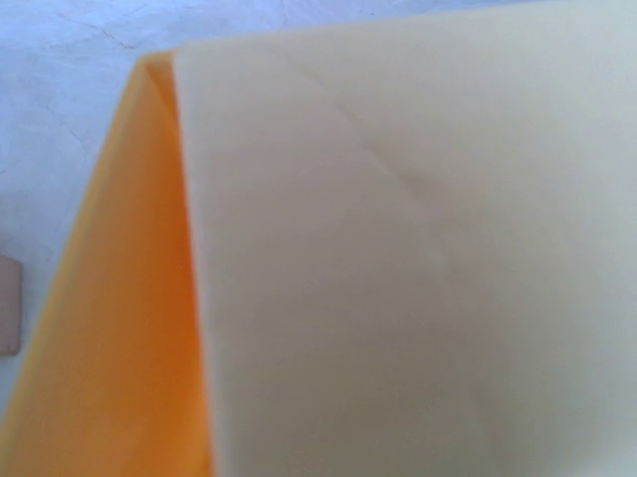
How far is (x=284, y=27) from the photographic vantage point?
0.159 meters

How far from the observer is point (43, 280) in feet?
0.409

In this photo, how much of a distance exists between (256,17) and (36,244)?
120 millimetres

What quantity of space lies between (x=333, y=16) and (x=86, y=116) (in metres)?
0.106

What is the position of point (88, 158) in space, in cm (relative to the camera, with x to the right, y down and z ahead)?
(-8.0, -2.9, 13.8)

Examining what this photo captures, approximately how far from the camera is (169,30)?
0.510 ft

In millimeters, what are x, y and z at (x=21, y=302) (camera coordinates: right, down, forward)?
(-92, 20, 122)

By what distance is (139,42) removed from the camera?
0.503ft

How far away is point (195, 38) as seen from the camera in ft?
0.508

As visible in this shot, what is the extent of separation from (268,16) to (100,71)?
0.229ft

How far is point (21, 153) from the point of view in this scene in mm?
137

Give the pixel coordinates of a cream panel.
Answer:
(418, 258)

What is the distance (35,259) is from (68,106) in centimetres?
5.8

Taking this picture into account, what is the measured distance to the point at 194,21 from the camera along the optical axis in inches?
6.19

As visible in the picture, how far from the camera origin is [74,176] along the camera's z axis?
0.445 feet
